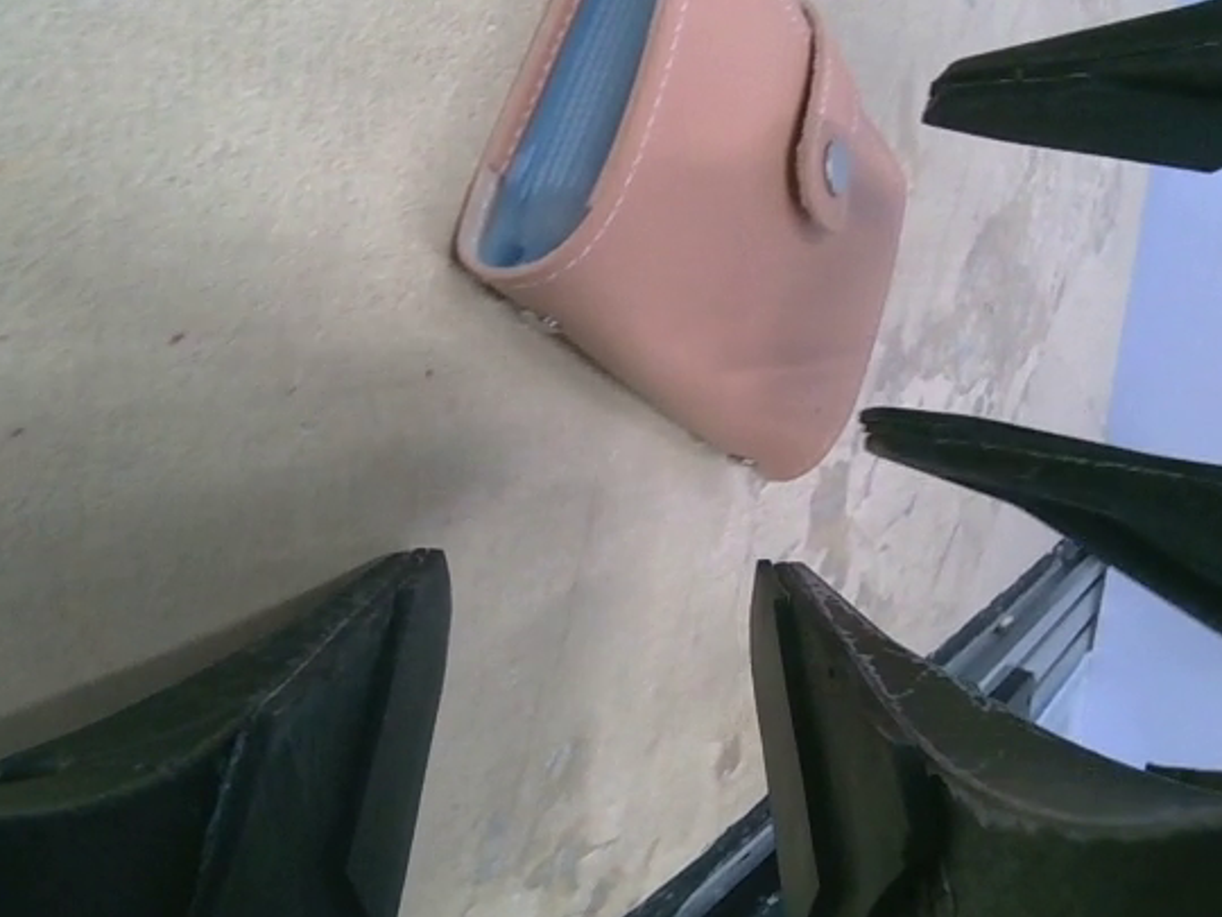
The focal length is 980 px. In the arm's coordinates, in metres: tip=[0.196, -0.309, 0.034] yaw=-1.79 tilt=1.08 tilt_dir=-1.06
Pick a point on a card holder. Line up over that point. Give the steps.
Card holder: pixel (684, 211)
Going straight down, the gripper lands at: (475, 540)
Offset right in the picture ≈ 0.017 m
Offset up in the picture ≈ 0.054 m
Picture right, in the arm's axes = (cos(yaw), sin(yaw)) = (cos(-1.79), sin(-1.79)) = (-0.217, -0.976)
Picture up, in the arm's axes = (-sin(yaw), cos(yaw)) = (0.976, -0.217)
Move = offset right × picture right + offset up × picture up = 0.017 × (-0.217, -0.976) + 0.054 × (0.976, -0.217) = (0.049, -0.028) m
Target = tip + move = (0.196, -0.309) + (0.049, -0.028) = (0.245, -0.337) m
Distance to move = √(0.049² + (-0.028)²) = 0.056 m
Lined up before moving (within 0.02 m)? 0.056 ≥ 0.02, so no
